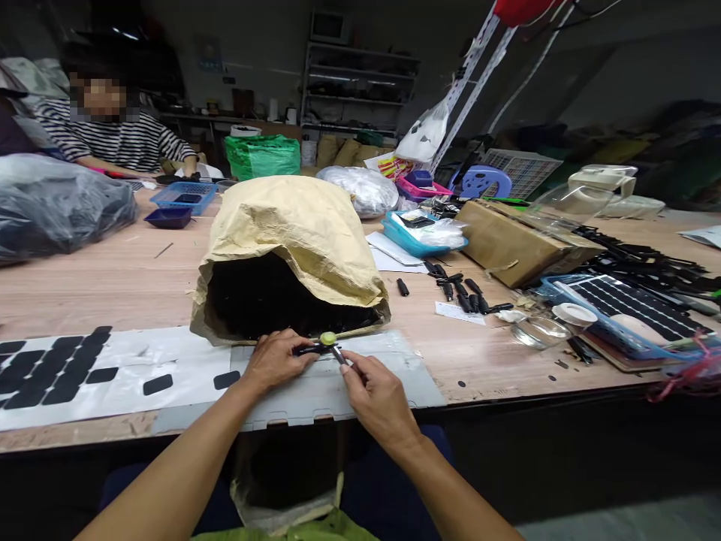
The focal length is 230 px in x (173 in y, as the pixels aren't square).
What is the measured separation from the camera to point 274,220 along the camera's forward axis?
35.0 cm

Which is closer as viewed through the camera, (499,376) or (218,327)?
(218,327)

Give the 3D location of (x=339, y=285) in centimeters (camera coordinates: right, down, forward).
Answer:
(-4.2, 3.7, 43.2)

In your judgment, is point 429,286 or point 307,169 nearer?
point 429,286

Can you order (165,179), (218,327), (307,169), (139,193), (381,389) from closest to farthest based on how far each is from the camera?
(381,389), (218,327), (139,193), (165,179), (307,169)

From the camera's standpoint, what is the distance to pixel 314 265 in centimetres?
39.8

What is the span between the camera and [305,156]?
367.7cm

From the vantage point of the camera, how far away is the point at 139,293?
0.417 m

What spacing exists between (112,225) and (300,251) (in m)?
0.675

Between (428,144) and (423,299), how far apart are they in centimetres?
97.4

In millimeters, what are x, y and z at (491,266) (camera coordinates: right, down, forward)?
(371, -17, 796)

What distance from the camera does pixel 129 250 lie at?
0.528m

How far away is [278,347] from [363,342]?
0.585 feet

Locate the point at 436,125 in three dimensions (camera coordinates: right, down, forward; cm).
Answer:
(30.9, -82.4, 109.4)

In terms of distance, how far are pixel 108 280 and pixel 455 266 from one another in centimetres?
94.2

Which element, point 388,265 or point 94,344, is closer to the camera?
point 94,344

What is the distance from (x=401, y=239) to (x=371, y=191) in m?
0.274

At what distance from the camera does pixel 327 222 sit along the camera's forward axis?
1.527 ft

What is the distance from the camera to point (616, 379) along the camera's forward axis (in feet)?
1.902

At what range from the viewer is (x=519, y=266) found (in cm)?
72.3

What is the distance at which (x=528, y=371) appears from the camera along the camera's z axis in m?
0.532

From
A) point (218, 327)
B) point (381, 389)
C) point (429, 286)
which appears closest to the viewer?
point (381, 389)

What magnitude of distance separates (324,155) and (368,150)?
0.994 meters
